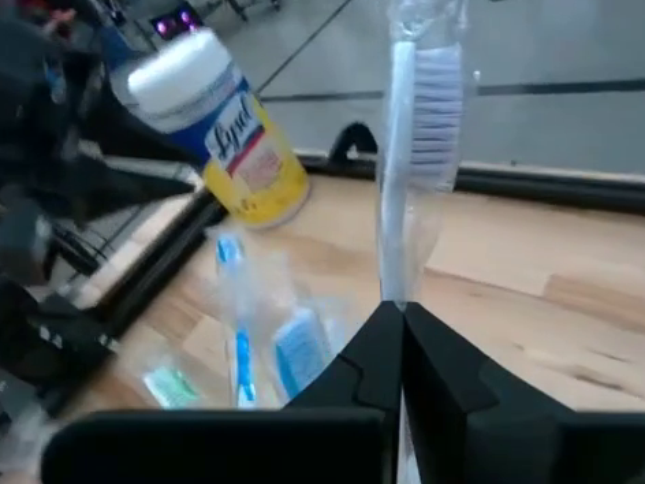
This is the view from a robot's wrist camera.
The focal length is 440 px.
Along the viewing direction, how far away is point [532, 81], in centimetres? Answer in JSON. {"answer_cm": 200.0}
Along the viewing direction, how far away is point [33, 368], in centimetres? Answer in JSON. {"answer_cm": 50.0}
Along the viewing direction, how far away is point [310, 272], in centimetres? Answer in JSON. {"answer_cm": 47.6}
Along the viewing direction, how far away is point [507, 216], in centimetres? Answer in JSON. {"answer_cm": 39.8}
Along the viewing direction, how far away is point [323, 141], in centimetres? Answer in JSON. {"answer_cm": 254.2}
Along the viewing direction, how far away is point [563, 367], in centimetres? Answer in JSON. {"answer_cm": 29.0}
